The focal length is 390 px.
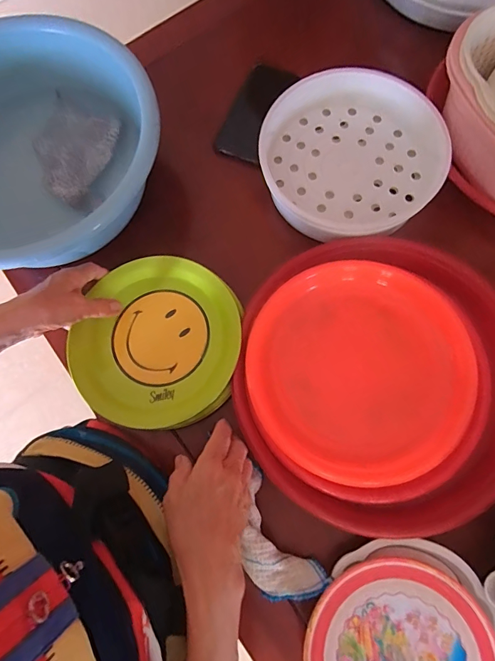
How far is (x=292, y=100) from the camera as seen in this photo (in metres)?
0.502

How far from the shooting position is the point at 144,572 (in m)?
0.301

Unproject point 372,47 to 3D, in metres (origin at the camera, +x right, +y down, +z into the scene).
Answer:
(0.222, -0.503, 0.696)

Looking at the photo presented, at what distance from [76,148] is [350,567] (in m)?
0.583

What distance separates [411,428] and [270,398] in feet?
0.492

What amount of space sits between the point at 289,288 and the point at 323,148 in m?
0.217

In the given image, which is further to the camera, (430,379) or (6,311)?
(430,379)

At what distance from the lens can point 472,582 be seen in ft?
1.235

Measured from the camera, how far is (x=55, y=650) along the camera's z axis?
7.88 inches

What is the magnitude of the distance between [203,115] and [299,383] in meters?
0.522

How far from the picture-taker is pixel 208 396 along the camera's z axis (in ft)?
1.394

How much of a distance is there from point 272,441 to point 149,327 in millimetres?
193

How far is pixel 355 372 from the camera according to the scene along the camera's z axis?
44.2 centimetres

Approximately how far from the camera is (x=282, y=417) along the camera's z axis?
42.4 centimetres

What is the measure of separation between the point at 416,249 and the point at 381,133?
18.5 cm

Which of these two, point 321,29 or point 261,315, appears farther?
point 321,29

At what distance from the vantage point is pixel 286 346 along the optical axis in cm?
44.3

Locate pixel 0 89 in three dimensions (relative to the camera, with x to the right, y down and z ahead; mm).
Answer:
(-318, -310, 503)

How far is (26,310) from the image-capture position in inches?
14.44

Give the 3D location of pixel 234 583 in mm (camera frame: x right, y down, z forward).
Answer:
(-10, 191, 295)
